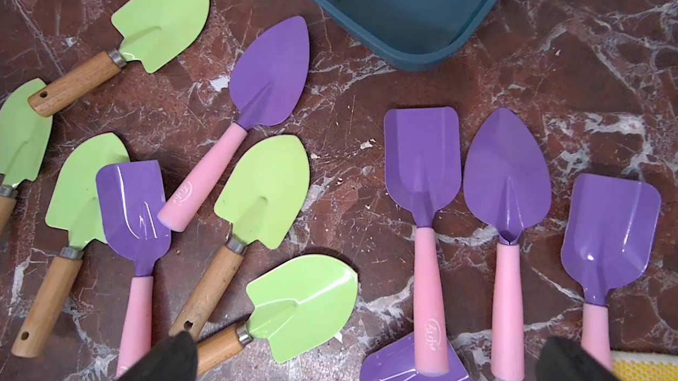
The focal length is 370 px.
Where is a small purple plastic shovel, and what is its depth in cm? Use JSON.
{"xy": [612, 219], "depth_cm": 30.2}
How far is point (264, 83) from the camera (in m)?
0.357
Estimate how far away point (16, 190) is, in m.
0.365
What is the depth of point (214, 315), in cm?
34.0
